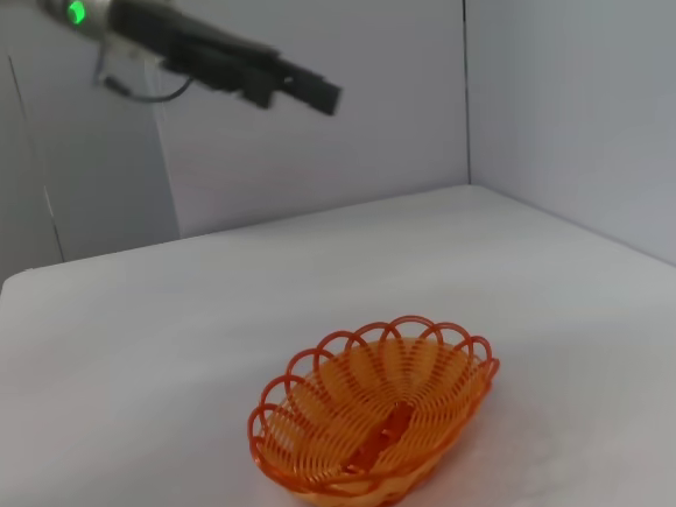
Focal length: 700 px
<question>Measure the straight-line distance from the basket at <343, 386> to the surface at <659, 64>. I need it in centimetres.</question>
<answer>Approximately 39.6 centimetres.</answer>
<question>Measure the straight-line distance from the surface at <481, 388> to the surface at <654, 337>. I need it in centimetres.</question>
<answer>Approximately 18.4 centimetres.</answer>
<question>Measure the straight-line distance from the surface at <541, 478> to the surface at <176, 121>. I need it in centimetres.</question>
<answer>Approximately 60.6 centimetres.</answer>
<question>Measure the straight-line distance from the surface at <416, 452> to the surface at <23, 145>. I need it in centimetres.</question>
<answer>Approximately 96.1 centimetres.</answer>
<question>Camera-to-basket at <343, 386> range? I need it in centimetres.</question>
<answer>Approximately 45.7 centimetres.</answer>
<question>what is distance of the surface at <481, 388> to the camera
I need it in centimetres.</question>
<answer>Approximately 41.7 centimetres.</answer>
